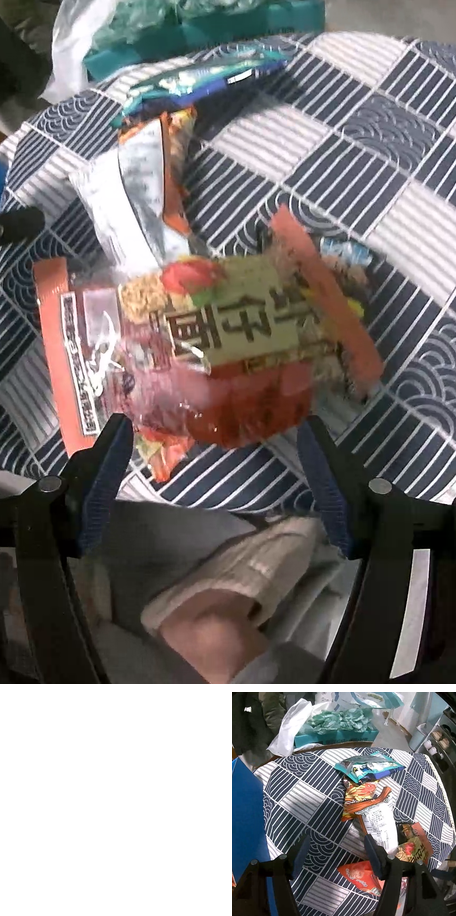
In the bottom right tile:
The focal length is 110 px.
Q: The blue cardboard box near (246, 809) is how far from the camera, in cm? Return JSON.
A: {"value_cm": 11.7}
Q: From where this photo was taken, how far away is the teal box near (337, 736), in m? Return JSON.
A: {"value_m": 0.326}
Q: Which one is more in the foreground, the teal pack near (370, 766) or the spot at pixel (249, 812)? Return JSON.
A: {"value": "spot at pixel (249, 812)"}
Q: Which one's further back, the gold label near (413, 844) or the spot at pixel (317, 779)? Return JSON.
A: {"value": "spot at pixel (317, 779)"}
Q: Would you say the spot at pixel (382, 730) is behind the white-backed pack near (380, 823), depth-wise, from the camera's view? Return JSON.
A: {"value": true}
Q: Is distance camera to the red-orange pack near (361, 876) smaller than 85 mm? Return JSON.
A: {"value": false}
